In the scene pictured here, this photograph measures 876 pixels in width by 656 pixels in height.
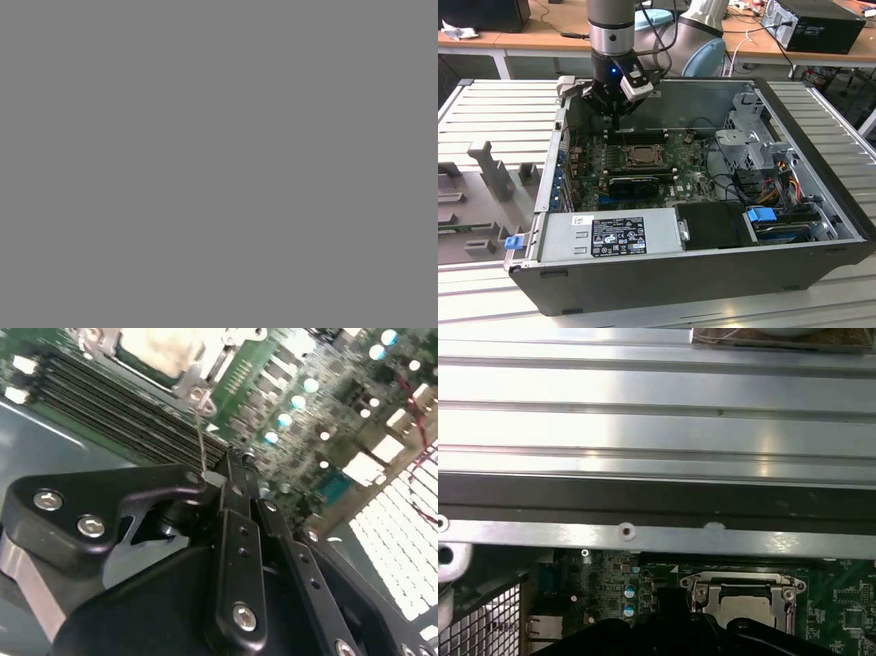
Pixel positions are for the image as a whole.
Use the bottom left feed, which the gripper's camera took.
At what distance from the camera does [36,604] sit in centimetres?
6.6

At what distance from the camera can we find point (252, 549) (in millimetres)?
86

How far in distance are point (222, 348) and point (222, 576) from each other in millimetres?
149

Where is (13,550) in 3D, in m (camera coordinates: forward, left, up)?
(0.068, 0.047, -0.013)

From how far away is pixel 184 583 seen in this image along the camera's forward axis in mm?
73

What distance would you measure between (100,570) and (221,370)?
150 mm

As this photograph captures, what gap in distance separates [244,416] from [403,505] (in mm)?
109

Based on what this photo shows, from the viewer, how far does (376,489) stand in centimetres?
19.7

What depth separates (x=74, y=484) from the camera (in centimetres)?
7.8

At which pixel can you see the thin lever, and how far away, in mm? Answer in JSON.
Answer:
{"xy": [201, 433], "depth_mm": 208}

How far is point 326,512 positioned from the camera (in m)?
0.23

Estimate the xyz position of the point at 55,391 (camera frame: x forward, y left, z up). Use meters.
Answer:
(0.189, 0.105, 0.064)

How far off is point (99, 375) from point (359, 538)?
0.639 ft

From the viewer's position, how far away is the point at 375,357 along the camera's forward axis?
176mm

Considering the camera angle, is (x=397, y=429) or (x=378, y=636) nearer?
(x=378, y=636)

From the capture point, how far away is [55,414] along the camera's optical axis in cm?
19.8

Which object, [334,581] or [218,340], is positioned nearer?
[334,581]

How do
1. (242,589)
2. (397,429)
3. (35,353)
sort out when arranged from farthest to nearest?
1. (397,429)
2. (35,353)
3. (242,589)
